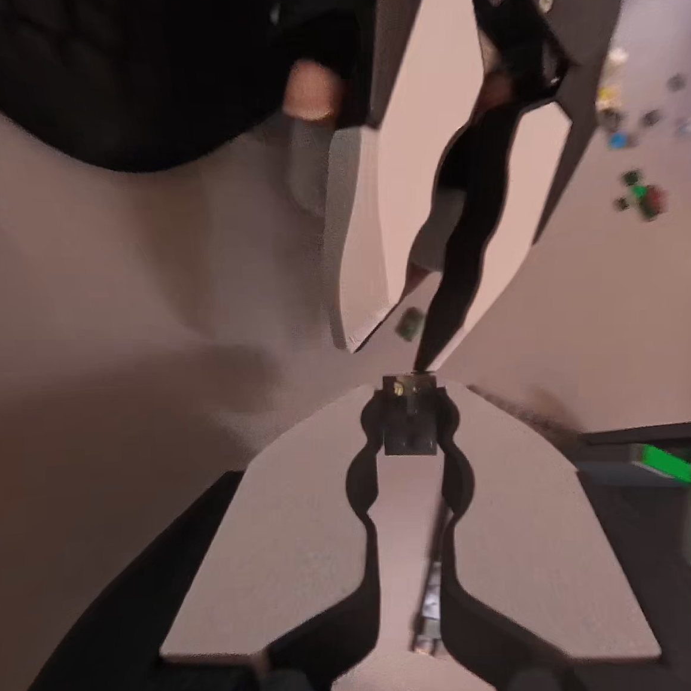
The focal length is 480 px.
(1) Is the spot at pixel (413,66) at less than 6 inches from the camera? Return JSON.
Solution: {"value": true}
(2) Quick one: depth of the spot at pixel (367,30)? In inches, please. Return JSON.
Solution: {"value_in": 4.7}
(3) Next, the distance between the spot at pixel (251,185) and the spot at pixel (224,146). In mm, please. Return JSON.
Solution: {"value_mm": 18}
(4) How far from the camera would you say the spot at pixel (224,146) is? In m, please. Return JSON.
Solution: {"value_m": 0.225}
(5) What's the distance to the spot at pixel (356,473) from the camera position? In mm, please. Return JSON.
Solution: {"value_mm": 93}
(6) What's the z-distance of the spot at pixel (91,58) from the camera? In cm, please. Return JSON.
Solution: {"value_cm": 19.3}
